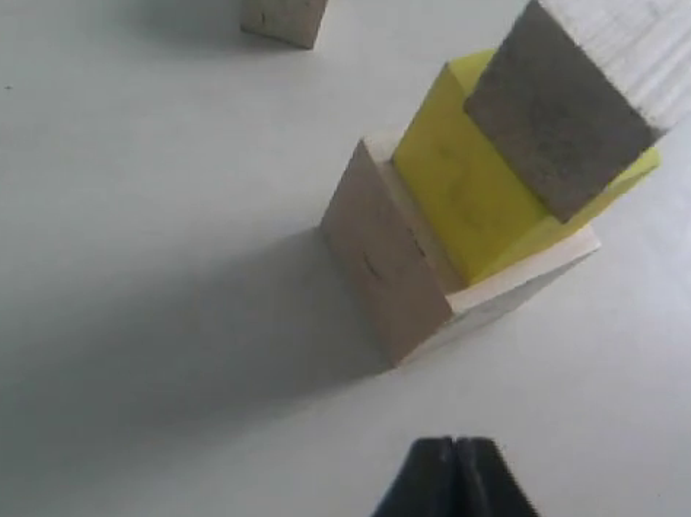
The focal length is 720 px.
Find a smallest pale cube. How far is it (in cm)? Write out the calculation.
Location: (283, 12)
Opposite edges: (241, 16), (322, 16)
Apparent size = 322 - 241 = 81 px
Actual size ≈ 4.1 cm
Distance = focal length × actual size / apparent size = 720 × 4.1 / 81 = 36.4 cm
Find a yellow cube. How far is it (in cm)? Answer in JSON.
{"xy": [490, 223], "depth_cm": 24.6}
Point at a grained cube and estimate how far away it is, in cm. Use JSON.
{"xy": [604, 64], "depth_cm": 18.9}
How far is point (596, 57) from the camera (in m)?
0.189
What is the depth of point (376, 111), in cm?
38.6
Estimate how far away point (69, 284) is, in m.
0.298
